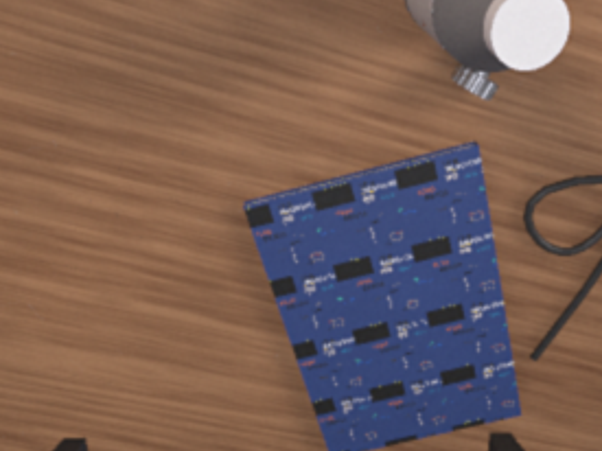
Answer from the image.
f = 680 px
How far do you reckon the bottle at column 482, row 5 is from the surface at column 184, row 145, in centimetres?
22.9 centimetres
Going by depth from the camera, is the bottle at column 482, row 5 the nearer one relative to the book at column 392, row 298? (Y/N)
Y
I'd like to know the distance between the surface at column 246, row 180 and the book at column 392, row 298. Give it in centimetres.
13.5 centimetres
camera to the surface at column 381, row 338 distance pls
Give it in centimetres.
50.4 centimetres
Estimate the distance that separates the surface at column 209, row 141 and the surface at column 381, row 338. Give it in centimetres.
19.0 centimetres
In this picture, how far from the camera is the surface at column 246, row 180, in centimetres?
46.3 centimetres
